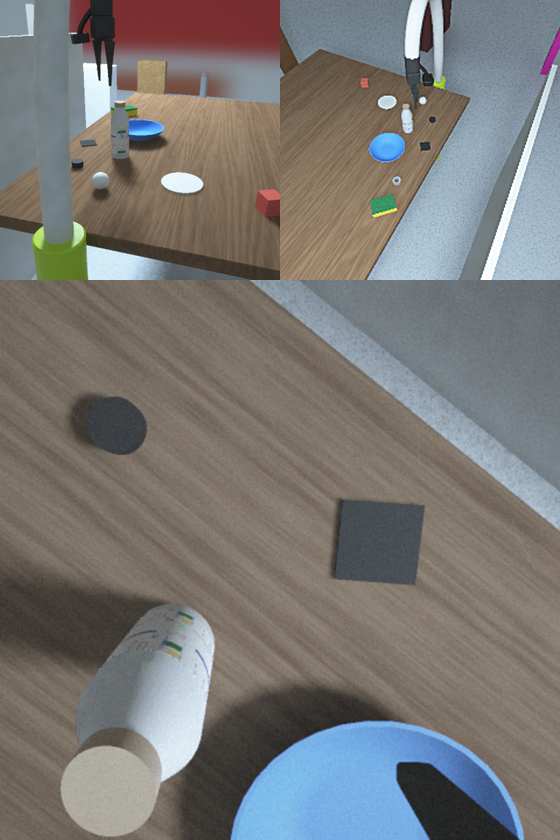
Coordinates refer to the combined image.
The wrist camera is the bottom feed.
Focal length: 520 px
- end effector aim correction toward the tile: right: 0.099 m; up: 0.033 m
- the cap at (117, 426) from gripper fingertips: 0.222 m
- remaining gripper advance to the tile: 0.203 m
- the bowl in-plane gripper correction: right: 0.094 m; down: 0.119 m
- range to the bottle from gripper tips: 0.076 m
